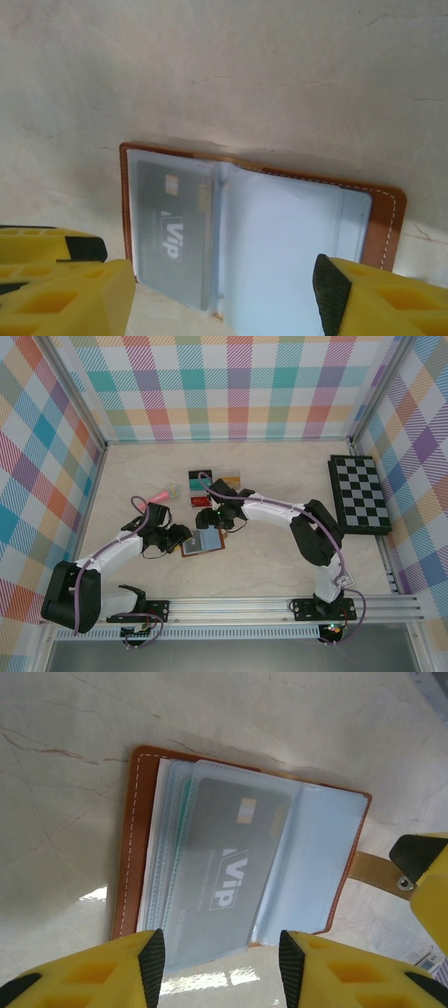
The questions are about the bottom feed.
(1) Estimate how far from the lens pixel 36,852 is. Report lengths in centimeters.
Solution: approx. 9.0 centimetres
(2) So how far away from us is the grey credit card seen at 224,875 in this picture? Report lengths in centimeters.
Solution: approx. 12.5 centimetres
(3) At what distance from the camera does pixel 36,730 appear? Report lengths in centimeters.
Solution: approx. 7.9 centimetres
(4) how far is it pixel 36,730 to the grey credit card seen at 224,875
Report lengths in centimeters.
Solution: approx. 8.6 centimetres
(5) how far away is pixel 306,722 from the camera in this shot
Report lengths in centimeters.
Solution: approx. 13.5 centimetres
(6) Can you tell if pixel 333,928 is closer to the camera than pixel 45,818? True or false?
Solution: false
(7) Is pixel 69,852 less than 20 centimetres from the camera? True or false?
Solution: true
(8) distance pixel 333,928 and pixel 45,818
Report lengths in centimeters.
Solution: approx. 22.4 centimetres
